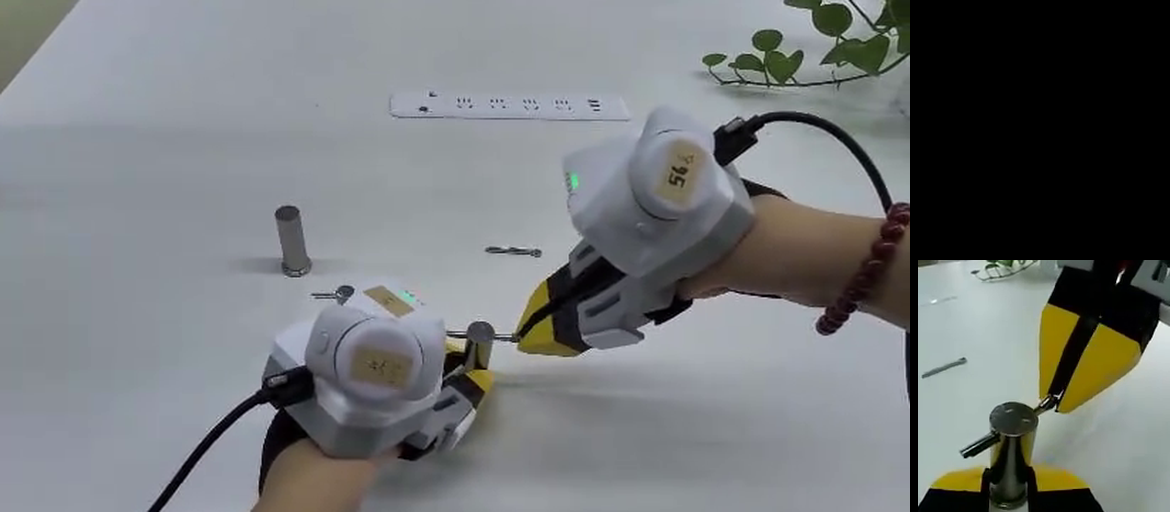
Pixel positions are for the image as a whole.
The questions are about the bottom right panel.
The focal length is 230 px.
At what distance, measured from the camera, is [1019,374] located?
23.2 cm

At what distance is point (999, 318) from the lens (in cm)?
35.4

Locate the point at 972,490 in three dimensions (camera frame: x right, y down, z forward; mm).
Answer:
(-26, 41, 80)

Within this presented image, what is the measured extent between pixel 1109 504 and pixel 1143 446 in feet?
0.203

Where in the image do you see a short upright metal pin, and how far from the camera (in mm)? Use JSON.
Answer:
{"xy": [1011, 442], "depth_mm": 89}

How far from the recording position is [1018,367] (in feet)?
0.789

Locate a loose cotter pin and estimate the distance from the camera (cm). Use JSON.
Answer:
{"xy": [943, 367], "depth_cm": 22.0}

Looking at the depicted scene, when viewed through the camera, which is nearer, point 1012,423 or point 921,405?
point 1012,423

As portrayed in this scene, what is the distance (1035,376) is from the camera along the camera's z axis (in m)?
0.231

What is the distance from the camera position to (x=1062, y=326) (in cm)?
10.5

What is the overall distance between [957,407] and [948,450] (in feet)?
0.147

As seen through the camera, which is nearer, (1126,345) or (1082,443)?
(1126,345)

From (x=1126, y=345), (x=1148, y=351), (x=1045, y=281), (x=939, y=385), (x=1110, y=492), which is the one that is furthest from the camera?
(x=1045, y=281)

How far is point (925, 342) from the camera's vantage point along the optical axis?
0.264 m

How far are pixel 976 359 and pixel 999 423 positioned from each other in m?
0.169

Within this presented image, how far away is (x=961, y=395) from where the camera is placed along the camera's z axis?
193 millimetres

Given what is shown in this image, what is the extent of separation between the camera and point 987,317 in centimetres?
35.3

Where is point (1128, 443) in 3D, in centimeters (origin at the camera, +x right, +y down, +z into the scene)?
(6.8, 4.6, 17.3)

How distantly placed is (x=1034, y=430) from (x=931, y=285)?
1.972 ft

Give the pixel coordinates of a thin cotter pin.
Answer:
(976, 445)
